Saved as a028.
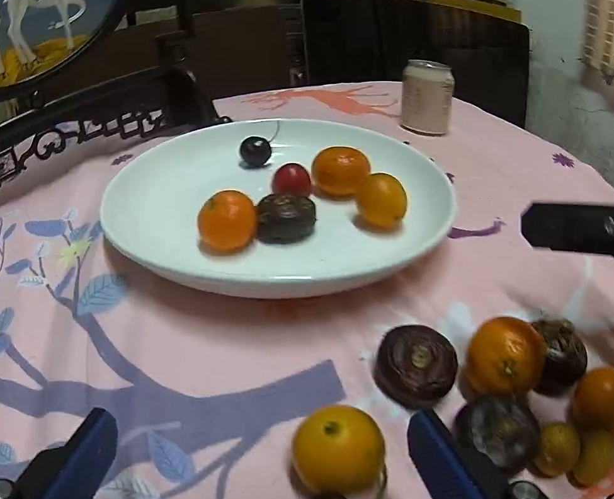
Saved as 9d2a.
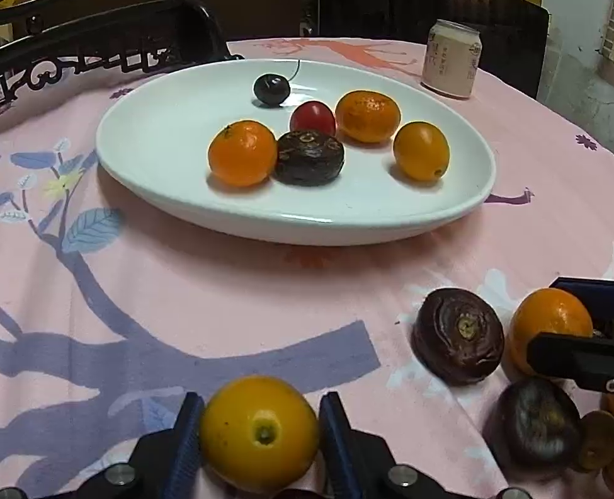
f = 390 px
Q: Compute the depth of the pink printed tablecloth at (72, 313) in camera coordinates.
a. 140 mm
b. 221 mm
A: a.
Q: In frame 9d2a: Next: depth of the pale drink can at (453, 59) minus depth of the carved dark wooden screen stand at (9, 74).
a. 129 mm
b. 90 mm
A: a.
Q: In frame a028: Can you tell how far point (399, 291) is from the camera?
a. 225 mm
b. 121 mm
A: a.
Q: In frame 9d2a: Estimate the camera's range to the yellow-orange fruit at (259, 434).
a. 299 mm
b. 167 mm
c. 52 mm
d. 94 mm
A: d.
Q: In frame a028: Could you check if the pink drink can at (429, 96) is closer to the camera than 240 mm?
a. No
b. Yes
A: a.
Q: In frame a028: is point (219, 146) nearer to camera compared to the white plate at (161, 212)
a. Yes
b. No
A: b.
